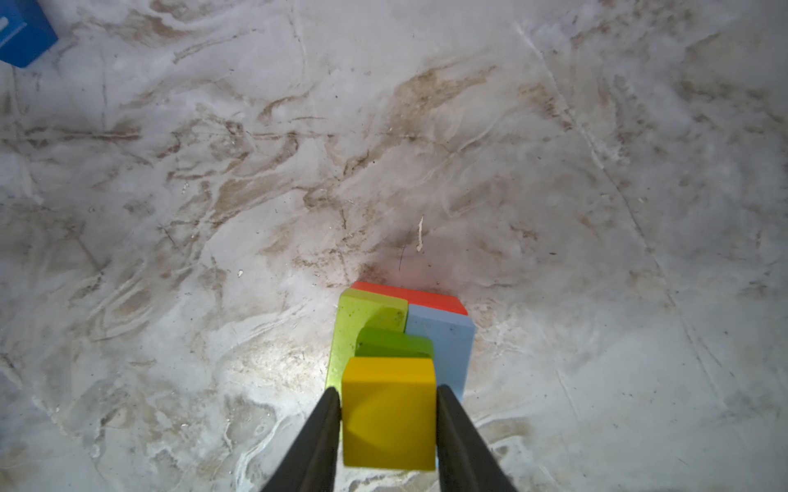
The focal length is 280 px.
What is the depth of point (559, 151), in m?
0.151
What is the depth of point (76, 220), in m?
0.175
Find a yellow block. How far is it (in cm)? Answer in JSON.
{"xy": [390, 415], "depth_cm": 8.5}
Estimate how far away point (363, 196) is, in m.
0.160
